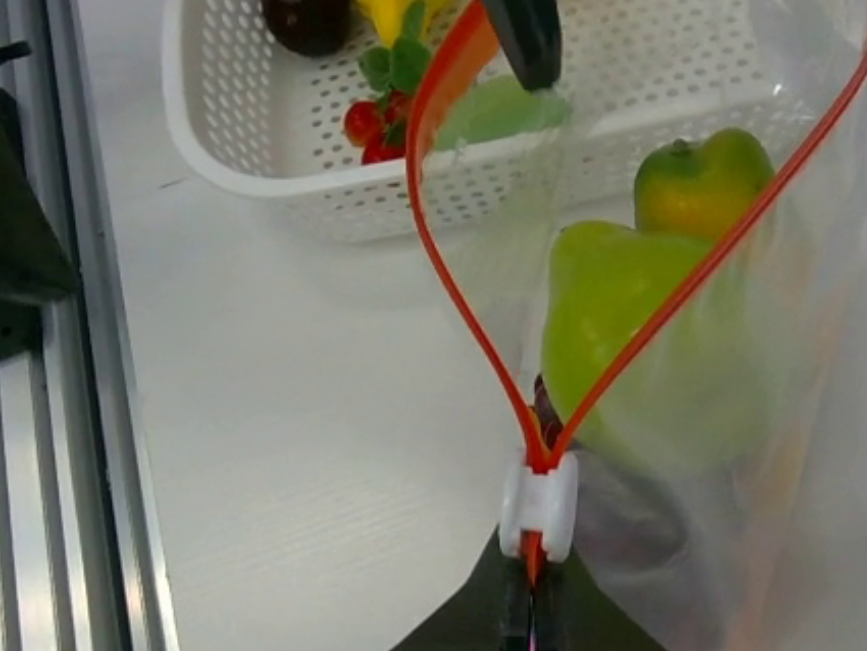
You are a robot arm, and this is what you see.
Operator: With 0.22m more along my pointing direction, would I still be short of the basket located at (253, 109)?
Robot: Yep
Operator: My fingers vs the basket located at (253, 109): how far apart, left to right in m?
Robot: Left 0.163m
